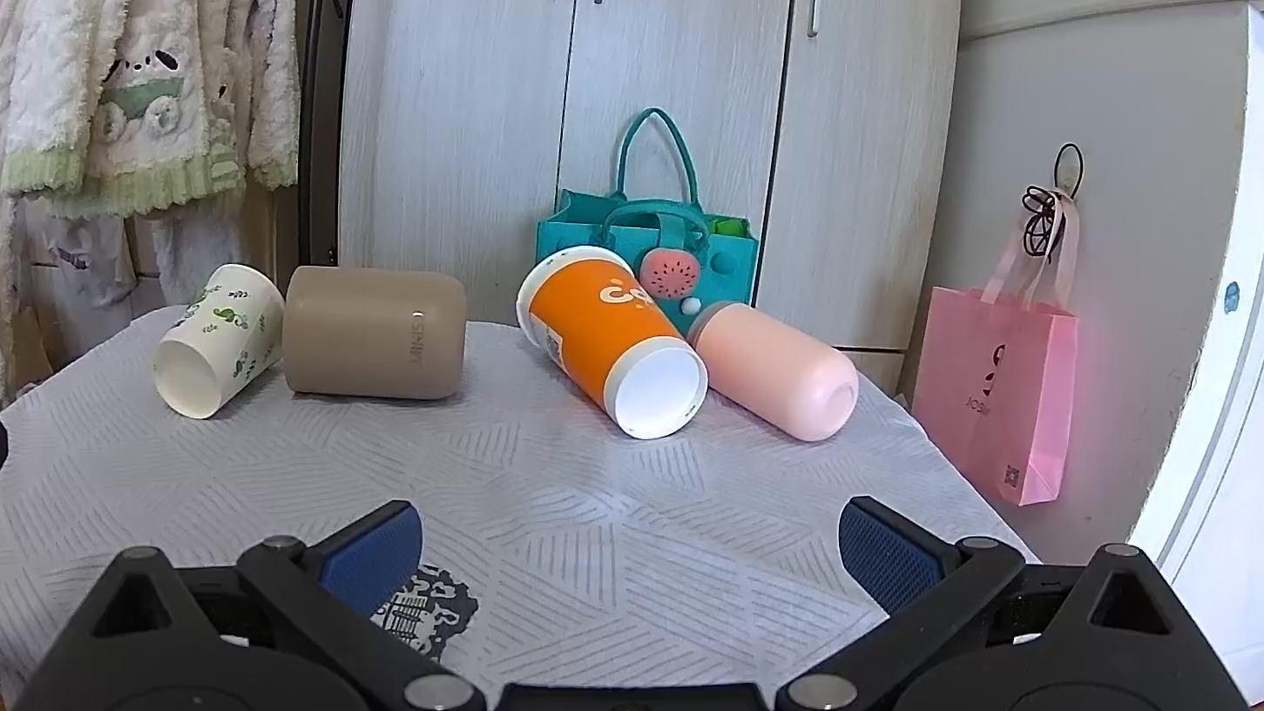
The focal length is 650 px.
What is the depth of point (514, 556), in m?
0.26
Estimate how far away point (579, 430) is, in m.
0.37
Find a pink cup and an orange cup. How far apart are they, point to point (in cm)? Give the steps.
Pink cup: at (775, 368), depth ≈ 38.6 cm
Orange cup: at (612, 340), depth ≈ 36.6 cm
Gap in the image plane ≈ 9.9 cm
Depth gap = 38.6 - 36.6 = 2.0 cm
Distance = √(gap in the image plane² + depth gap²) = √(9.9² + 2.0²) = 10.1 cm
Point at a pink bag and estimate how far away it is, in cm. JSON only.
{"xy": [1000, 396], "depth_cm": 80.9}
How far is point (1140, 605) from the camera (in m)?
0.06
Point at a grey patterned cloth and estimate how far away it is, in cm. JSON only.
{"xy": [534, 475], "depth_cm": 31.3}
